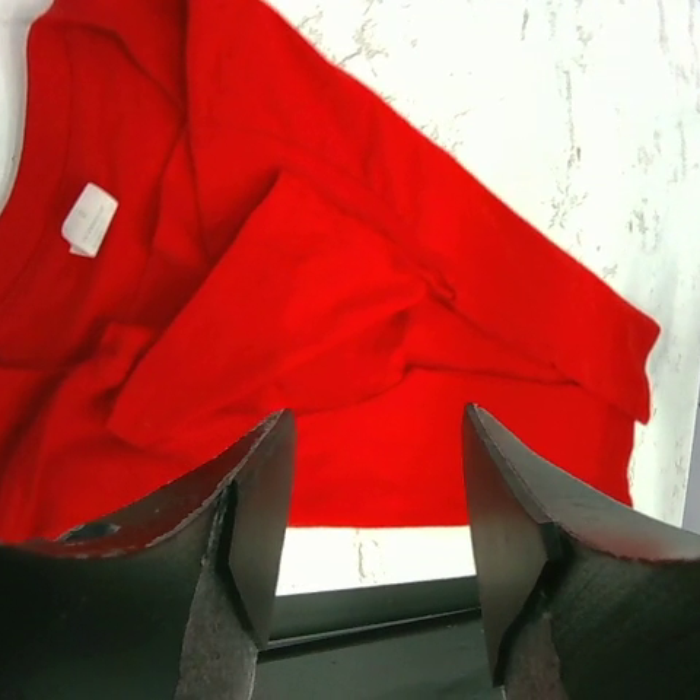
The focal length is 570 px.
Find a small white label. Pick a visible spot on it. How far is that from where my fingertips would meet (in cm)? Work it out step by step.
Where the fingertips would meet: at (374, 424), depth ~ 14.9 cm
Small white label: at (86, 225), depth ~ 24.0 cm
Forward = object depth - fingertip depth = 24.0 - 14.9 = 9.1 cm
Right of the fingertips ~ -12.3 cm
Down from the fingertips ~ -7.2 cm
Distance = sqrt(forward**2 + right**2 + down**2) = sqrt(9.1**2 + (-12.3)**2 + (-7.2)**2) = 16.9 cm
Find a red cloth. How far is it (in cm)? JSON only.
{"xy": [304, 258], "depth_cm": 31.8}
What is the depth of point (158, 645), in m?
0.061
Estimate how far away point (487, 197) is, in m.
0.429
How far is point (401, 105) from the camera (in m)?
0.371
